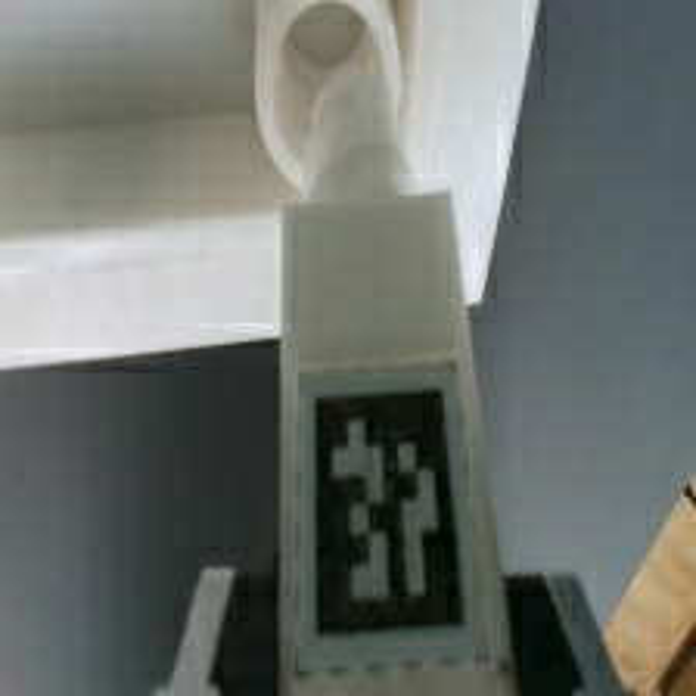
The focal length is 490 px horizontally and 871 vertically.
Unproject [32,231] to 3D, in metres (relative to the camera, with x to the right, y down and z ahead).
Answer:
(-0.081, -0.016, 0.125)

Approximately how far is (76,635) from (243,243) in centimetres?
22.8

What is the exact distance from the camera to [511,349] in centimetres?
21.0

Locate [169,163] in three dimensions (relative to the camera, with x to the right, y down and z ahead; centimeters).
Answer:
(-5.1, -2.8, 13.6)

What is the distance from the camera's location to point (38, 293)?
0.432 feet

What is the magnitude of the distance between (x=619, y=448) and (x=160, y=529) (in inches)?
9.23

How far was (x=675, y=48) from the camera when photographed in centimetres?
15.3

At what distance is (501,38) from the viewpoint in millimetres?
113

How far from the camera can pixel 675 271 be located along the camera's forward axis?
200 mm

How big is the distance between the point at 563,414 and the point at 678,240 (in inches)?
2.60

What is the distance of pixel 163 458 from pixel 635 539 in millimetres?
274

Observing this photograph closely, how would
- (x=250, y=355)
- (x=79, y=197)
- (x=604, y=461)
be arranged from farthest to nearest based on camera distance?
1. (x=604, y=461)
2. (x=250, y=355)
3. (x=79, y=197)

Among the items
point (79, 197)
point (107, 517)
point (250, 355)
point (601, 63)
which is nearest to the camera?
point (79, 197)

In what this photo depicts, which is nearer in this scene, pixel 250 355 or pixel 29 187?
pixel 29 187

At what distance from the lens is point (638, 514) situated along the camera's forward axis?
0.289 meters

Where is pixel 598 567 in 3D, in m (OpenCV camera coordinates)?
(0.157, 0.081, 0.316)

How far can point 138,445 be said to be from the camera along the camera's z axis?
0.213 metres

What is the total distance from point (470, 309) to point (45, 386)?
167mm

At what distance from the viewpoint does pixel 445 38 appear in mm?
112

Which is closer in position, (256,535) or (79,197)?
(79,197)

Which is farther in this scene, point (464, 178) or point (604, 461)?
point (604, 461)

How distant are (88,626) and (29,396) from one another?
0.394 ft

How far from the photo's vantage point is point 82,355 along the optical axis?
0.143m
